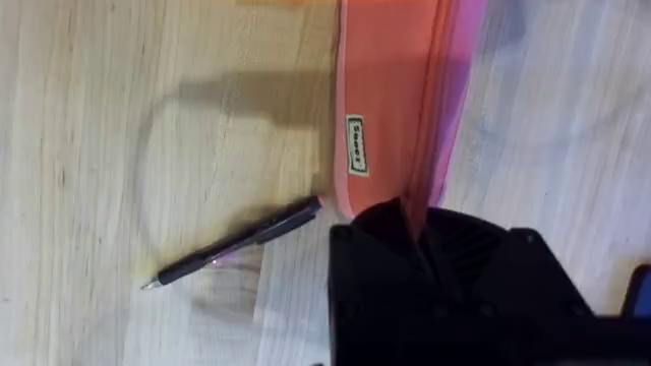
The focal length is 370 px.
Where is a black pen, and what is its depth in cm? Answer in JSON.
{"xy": [297, 214], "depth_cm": 26.4}
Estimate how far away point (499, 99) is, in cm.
26.9
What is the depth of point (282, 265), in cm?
27.6
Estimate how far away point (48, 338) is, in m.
0.276
